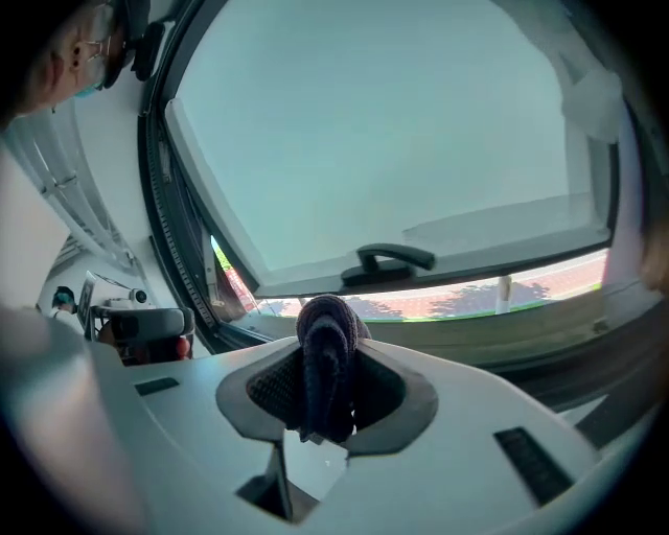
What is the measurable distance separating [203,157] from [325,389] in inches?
22.13

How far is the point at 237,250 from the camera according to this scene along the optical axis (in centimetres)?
44.5

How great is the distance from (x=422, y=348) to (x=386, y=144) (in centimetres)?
25.7

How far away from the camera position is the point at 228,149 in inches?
10.88

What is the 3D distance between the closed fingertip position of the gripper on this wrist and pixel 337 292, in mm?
179

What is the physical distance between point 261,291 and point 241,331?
20.1cm

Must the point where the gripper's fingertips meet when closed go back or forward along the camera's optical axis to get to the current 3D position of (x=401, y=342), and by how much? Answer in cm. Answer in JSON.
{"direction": "forward", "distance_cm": 6.9}

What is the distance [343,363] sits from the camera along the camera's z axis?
7.6cm

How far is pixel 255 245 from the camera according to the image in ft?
1.316

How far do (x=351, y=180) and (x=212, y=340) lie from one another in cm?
53.2

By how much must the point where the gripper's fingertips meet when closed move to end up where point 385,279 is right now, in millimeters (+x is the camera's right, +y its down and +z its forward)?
(89, -28, 129)

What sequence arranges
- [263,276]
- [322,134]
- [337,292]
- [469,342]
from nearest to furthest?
[469,342] < [322,134] < [337,292] < [263,276]

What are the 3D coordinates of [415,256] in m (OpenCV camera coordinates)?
(0.083, -0.007, 0.147)

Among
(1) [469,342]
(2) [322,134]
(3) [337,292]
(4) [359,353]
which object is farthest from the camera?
(3) [337,292]

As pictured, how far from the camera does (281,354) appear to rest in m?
0.074

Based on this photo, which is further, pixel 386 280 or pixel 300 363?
pixel 386 280

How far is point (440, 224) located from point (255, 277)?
1.626 ft

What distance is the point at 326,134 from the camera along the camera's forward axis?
19.5 cm

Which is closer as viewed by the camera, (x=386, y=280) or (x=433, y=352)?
(x=433, y=352)

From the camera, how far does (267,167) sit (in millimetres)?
266

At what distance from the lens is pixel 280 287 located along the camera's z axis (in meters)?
0.415

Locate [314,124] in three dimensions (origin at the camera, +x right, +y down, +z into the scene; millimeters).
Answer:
(-27, -209, 193)

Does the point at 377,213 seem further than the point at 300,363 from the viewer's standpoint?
Yes

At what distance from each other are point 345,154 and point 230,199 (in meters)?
0.323

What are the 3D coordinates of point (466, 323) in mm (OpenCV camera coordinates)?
(163, 73, 151)

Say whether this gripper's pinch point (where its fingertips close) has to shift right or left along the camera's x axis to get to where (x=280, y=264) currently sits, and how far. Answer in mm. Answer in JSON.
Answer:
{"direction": "left", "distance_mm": 125}

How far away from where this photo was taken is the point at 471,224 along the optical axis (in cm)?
17.2
